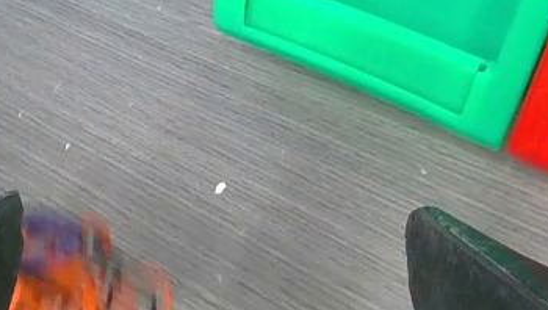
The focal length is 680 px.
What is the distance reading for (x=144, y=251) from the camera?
285 millimetres

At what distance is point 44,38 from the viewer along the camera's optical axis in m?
0.333

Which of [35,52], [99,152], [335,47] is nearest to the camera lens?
[335,47]

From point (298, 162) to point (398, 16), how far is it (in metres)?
0.073

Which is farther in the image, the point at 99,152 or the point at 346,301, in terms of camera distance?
the point at 99,152

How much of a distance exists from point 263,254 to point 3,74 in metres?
0.168

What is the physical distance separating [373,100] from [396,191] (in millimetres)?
39

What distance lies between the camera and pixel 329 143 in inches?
10.89

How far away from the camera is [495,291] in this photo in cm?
10.4

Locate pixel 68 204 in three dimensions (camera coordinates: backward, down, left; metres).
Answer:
(-0.302, 0.022, 0.094)

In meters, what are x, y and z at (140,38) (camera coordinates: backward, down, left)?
(-0.317, -0.056, 0.064)

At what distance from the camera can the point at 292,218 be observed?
0.272 meters

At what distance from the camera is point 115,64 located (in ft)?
1.038

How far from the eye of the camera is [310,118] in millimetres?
282

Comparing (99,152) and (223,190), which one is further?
(99,152)

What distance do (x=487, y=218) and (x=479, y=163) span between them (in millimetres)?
21

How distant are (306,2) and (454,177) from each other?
86 millimetres

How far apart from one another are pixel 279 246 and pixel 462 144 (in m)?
0.080

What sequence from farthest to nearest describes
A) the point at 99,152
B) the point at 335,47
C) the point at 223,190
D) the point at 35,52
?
1. the point at 35,52
2. the point at 99,152
3. the point at 223,190
4. the point at 335,47

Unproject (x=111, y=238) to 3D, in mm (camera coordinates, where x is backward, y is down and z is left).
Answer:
(-291, 36, 71)

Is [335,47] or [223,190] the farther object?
[223,190]

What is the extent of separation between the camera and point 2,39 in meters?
0.342

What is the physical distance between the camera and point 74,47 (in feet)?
1.070
